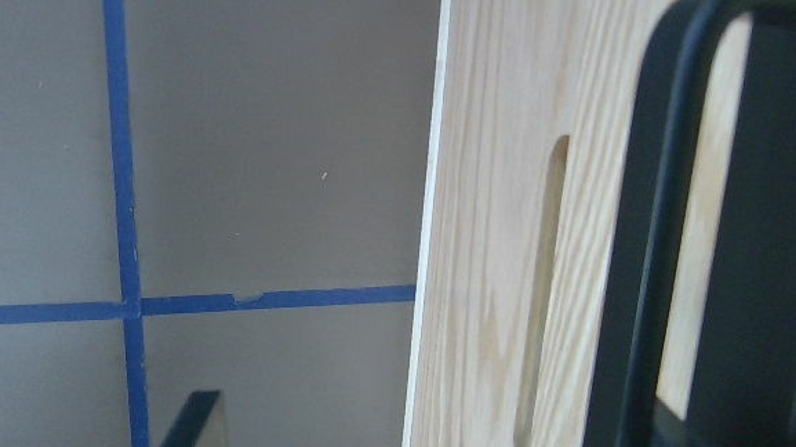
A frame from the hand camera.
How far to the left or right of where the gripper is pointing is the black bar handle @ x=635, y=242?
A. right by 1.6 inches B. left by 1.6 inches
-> A
